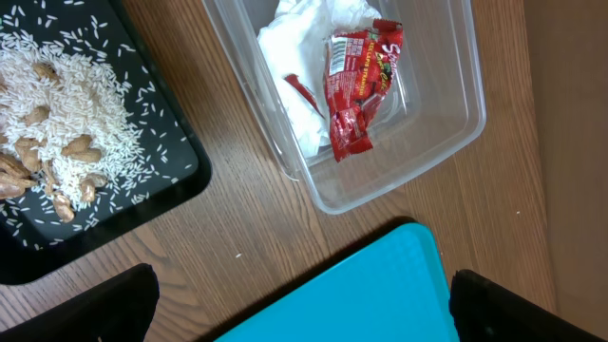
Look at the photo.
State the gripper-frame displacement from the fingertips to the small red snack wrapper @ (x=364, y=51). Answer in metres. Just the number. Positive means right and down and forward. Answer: [+0.051, -0.049, +0.216]
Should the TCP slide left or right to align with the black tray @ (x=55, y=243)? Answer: left
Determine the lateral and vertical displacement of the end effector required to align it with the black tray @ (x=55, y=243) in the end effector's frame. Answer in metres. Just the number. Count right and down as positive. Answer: [-0.224, +0.106]
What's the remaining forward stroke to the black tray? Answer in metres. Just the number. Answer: 0.146
